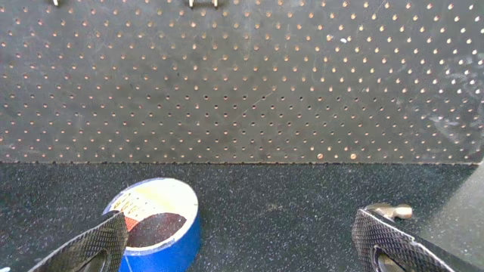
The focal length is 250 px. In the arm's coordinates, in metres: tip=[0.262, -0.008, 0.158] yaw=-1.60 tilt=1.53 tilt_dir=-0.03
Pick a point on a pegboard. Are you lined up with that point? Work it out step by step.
Pegboard: at (242, 83)
Where the gripper would land if it went straight down: below the picture
Gap right in the picture ~ -0.003 m
Gap up in the picture ~ 0.244 m
Picture right, in the arm's axes = (cos(yaw), sin(yaw)) = (cos(-1.60), sin(-1.60)) = (-0.029, -1.000)
Picture up, in the arm's axes = (-sin(yaw), cos(yaw)) = (1.000, -0.029)
Move = gap right * picture right + gap up * picture up = -0.003 * (-0.029, -1.000) + 0.244 * (1.000, -0.029) = (0.244, -0.004) m
Goal = tip + move = (0.262, -0.008) + (0.244, -0.004) = (0.506, -0.012) m
Distance to move = sqrt(0.244**2 + (-0.004)**2) = 0.244 m
Lined up (within 0.02 m)? 0.244 >= 0.02, so no
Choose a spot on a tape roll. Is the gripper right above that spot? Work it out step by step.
Tape roll: at (155, 222)
Where the gripper would land if it went straight down: below the picture
Gap right in the picture ~ -0.095 m
Gap up in the picture ~ 0.116 m
Picture right, in the arm's axes = (cos(yaw), sin(yaw)) = (cos(-1.60), sin(-1.60)) = (-0.029, -1.000)
Picture up, in the arm's axes = (-sin(yaw), cos(yaw)) = (1.000, -0.029)
Move = gap right * picture right + gap up * picture up = -0.095 * (-0.029, -1.000) + 0.116 * (1.000, -0.029) = (0.119, 0.092) m
Goal = tip + move = (0.262, -0.008) + (0.119, 0.092) = (0.381, 0.084) m
Distance to move = sqrt(0.119**2 + 0.092**2) = 0.150 m
Lined up (within 0.02 m)? 0.150 >= 0.02, so no
